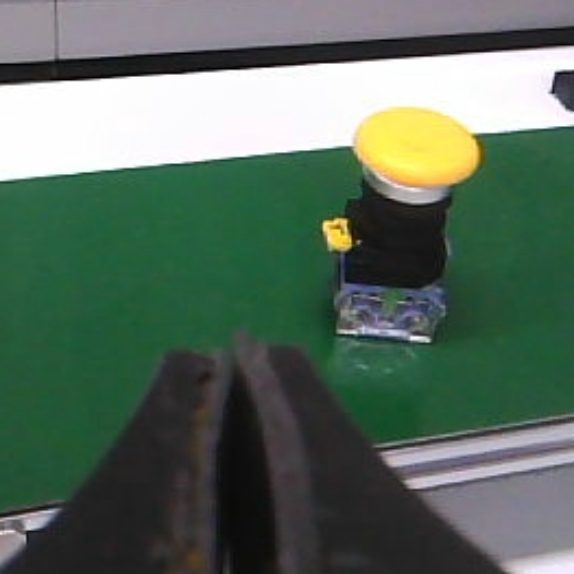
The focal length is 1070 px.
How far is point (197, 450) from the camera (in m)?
0.087
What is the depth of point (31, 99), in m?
0.592
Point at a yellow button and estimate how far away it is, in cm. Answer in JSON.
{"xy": [409, 145], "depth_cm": 33.4}
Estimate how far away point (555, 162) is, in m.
0.456
